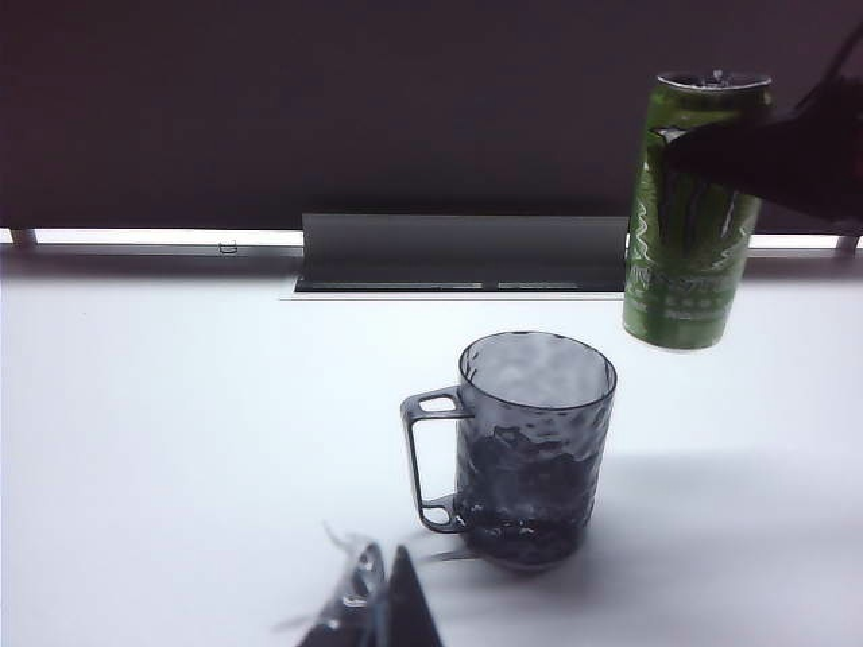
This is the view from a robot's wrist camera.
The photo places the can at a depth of 31.5 centimeters.
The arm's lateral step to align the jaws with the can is 13.4 centimeters right.
